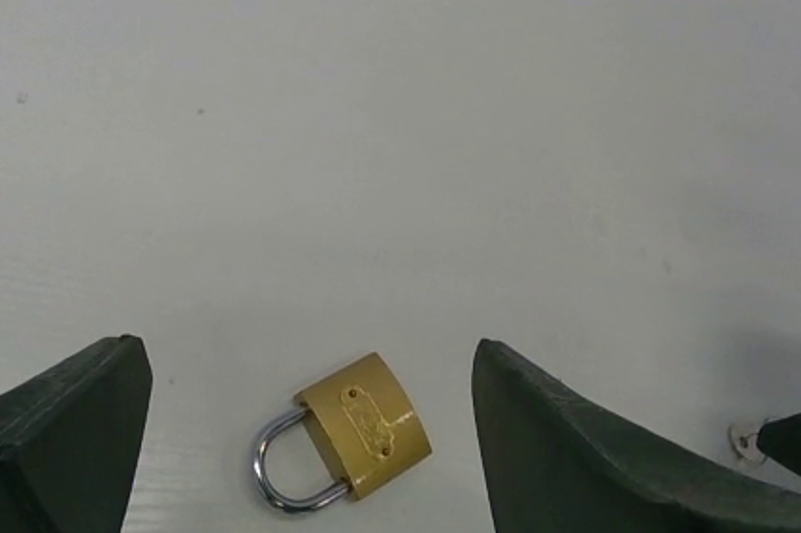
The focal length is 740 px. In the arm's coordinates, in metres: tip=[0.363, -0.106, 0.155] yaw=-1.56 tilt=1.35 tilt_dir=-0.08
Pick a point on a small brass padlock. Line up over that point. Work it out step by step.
Small brass padlock: pixel (357, 413)
Where the gripper would land: (176, 467)
Gap right in the picture ≈ 0.066 m
Gap up in the picture ≈ 0.023 m
Picture right, in the arm's axes = (cos(yaw), sin(yaw)) = (cos(-1.56), sin(-1.56)) = (0.011, -1.000)
Picture up, in the arm's axes = (-sin(yaw), cos(yaw)) = (1.000, 0.011)
Move = gap right * picture right + gap up * picture up = 0.066 * (0.011, -1.000) + 0.023 * (1.000, 0.011) = (0.024, -0.066) m
Goal = tip + move = (0.363, -0.106) + (0.024, -0.066) = (0.387, -0.172) m
Distance to move = sqrt(0.024^2 + (-0.066)^2) = 0.070 m
Lined up to begin with (within 0.02 m)? 0.070 >= 0.02, so no
